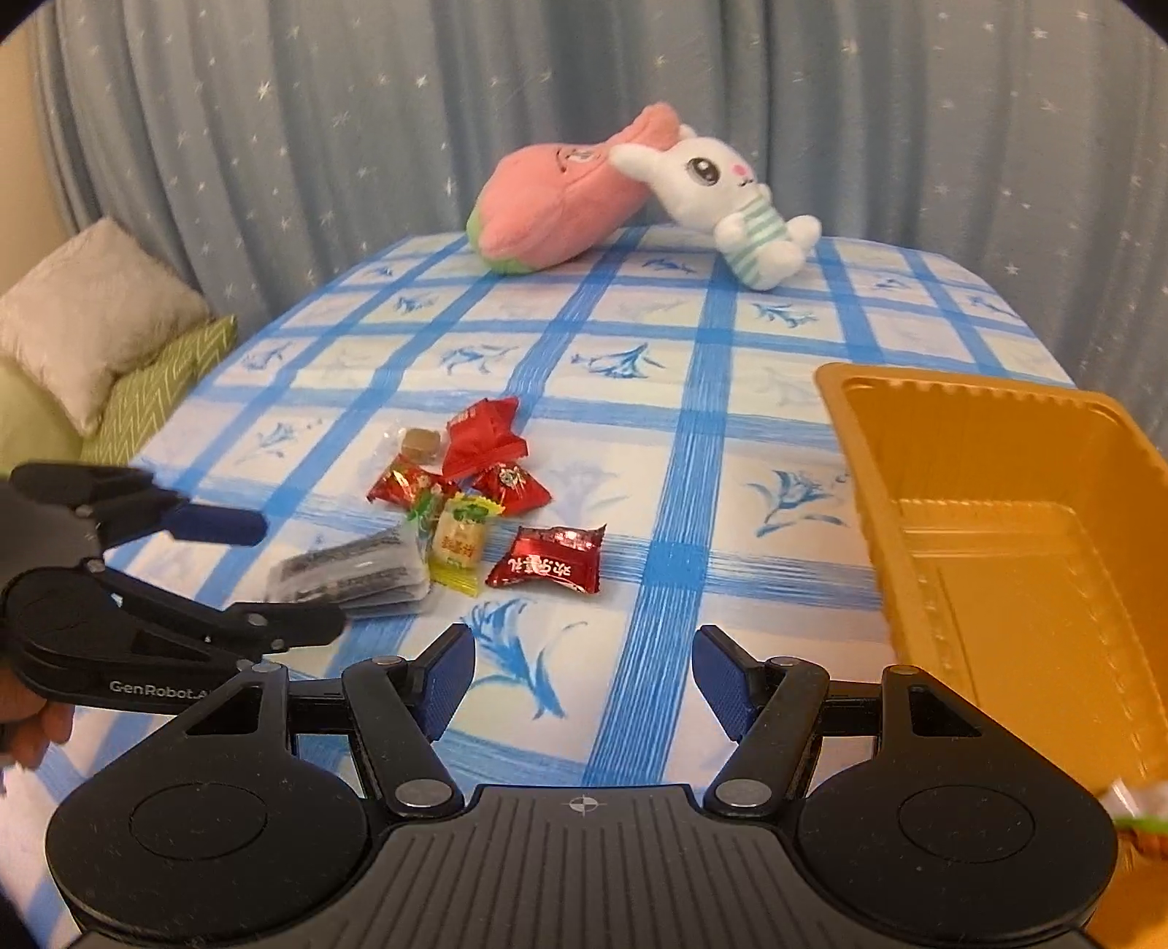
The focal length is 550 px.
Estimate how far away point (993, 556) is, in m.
0.215
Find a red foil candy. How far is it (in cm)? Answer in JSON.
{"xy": [561, 555], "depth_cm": 23.1}
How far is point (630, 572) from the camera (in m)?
0.238
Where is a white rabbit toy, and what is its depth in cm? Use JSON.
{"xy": [703, 182], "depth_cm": 37.8}
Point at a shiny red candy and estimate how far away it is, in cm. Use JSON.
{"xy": [399, 485], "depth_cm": 27.2}
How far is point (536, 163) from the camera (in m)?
0.445
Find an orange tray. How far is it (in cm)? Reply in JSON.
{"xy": [1012, 505], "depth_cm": 23.4}
